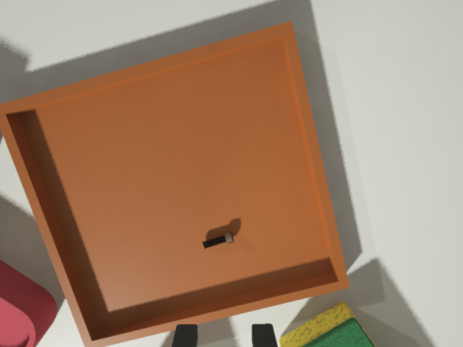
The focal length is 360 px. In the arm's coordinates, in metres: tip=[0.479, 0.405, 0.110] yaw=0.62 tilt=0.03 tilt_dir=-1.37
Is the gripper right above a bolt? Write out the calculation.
Bolt: at (219, 240)
Going straight down, the gripper lands at: (226, 237)
Error right in the picture ≈ -0.005 m
Error up in the picture ≈ -0.003 m
Picture right, in the arm's axes = (cos(yaw), sin(yaw)) = (cos(0.62), sin(0.62)) = (0.814, 0.581)
Picture up, in the arm's axes = (-sin(yaw), cos(yaw)) = (-0.581, 0.814)
Move = error right × picture right + error up × picture up = -0.005 × (0.814, 0.581) + (-0.003) × (-0.581, 0.814) = (-0.002, -0.005) m
Goal = tip + move = (0.479, 0.405) + (-0.002, -0.005) = (0.477, 0.400) m
Distance to move = √((-0.002)² + (-0.005)²) = 0.005 m
Lined up (within 0.02 m)? 0.005 < 0.02, so yes
